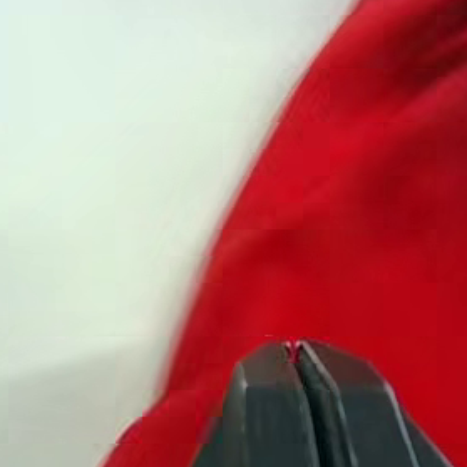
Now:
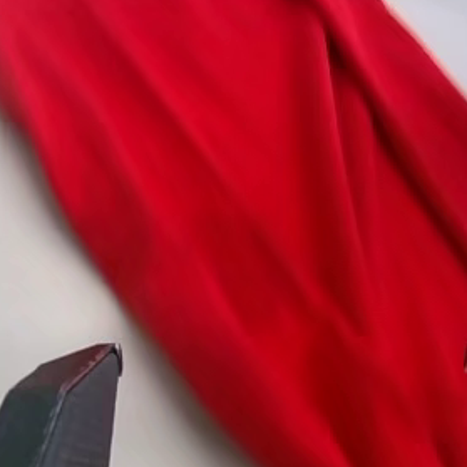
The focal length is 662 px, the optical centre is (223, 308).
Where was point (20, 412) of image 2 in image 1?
on the gripper
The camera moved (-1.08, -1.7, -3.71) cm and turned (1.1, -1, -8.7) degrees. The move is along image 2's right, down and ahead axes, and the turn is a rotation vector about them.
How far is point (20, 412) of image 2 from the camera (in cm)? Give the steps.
Same point in image 1: it moves with the camera, so can't triangulate
Depth ~ 7.2 cm
